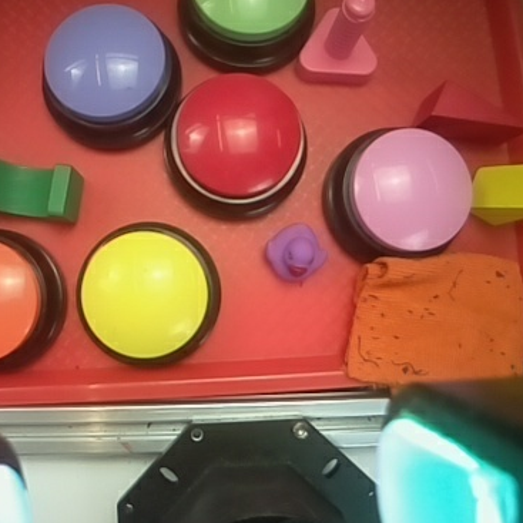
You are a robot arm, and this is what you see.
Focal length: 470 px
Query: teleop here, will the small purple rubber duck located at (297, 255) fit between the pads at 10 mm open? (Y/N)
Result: N
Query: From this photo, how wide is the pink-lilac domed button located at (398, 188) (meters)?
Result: 0.081 m
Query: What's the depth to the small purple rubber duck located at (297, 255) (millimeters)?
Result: 263 mm
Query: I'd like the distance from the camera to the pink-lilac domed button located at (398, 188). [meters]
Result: 0.254 m
